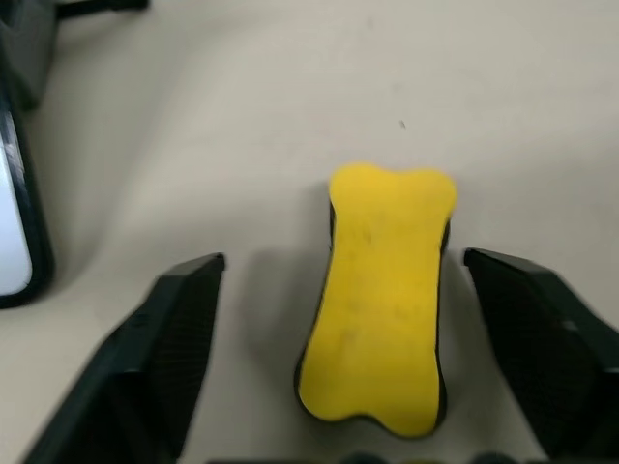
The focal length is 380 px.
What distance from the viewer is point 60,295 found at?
111 mm

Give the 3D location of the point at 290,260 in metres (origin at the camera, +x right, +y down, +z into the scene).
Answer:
(-0.004, 0.009, 0.114)

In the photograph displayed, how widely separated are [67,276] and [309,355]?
0.079m

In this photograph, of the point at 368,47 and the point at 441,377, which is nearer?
the point at 441,377

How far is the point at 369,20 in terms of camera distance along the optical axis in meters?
0.168

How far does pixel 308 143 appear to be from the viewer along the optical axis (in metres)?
0.135

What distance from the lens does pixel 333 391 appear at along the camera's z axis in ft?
0.277

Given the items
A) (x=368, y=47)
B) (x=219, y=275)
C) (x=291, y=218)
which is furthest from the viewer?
(x=368, y=47)

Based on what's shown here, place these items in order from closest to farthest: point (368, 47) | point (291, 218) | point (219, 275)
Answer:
point (219, 275)
point (291, 218)
point (368, 47)

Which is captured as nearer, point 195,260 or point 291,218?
point 195,260

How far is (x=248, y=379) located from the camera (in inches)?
3.80

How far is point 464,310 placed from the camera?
105 millimetres

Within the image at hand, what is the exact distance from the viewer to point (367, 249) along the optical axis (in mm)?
100

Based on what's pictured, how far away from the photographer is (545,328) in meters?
0.071

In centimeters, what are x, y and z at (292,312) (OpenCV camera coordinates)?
(-0.3, 2.2, 10.5)

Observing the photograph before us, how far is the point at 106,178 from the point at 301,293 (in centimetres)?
8.0

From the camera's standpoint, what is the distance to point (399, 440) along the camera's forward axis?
0.299ft

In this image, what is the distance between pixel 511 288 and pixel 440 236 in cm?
2.4

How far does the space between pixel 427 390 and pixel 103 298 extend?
0.295ft

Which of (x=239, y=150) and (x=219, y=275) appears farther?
(x=239, y=150)

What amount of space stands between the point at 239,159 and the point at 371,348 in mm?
79

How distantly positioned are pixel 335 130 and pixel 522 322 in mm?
88

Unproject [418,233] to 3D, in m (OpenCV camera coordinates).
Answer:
(0.030, 0.000, 0.101)
